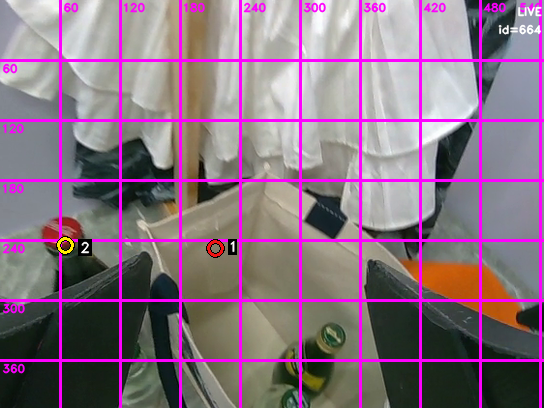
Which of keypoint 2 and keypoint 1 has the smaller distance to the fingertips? keypoint 2
